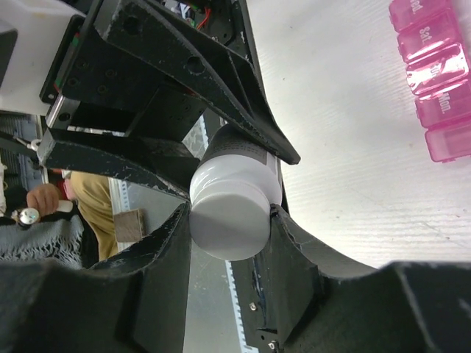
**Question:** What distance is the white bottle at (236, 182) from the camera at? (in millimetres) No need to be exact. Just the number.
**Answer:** 132

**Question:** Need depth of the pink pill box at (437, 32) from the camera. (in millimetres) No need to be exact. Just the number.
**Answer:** 218

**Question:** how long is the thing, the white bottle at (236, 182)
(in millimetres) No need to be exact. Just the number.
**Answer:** 62

